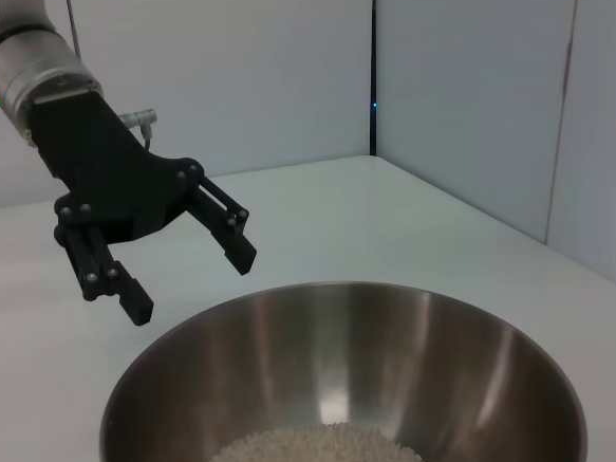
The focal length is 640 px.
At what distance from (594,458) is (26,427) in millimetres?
358

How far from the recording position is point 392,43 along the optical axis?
0.885 m

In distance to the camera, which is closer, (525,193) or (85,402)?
(85,402)

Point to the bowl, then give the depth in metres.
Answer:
(395, 345), 0.402 metres

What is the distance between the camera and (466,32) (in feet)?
2.364

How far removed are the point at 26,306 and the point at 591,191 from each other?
1.703 feet

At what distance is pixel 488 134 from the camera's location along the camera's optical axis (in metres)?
0.717

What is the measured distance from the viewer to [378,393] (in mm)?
401

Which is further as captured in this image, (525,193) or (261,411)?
(525,193)

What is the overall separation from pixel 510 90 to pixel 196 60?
0.402m

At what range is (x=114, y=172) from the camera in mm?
368

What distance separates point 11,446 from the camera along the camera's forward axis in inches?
15.99

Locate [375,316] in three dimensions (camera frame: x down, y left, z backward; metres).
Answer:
(0.055, -0.043, -0.408)

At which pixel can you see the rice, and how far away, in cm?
(321, 461), 37.0 cm

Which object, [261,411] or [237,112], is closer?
[261,411]

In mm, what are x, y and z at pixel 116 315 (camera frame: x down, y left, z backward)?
(73, 164, -554)

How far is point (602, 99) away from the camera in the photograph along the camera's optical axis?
1.823 feet

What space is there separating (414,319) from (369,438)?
7.7 centimetres

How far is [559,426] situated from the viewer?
0.978 feet
